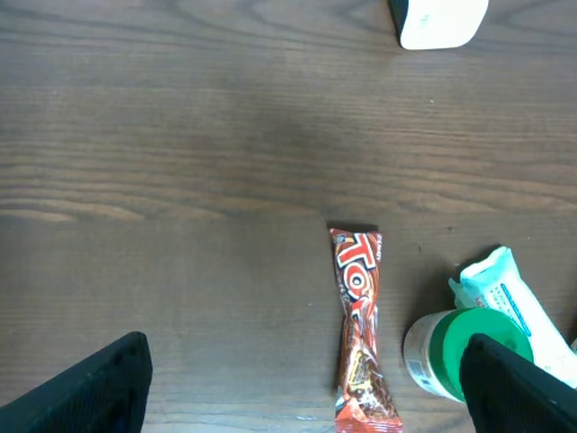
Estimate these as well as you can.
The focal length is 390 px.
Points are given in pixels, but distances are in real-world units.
The segment joining the spot at pixel (516, 413) and the spot at pixel (226, 159) has a length of 34 centimetres.
Seen from the camera, the spot at pixel (423, 175) lies at a depth of 39 centimetres.
The range from the camera to the spot at pixel (226, 159) is 38 centimetres.
The picture puts the spot at pixel (516, 413) at a depth of 7 centimetres.
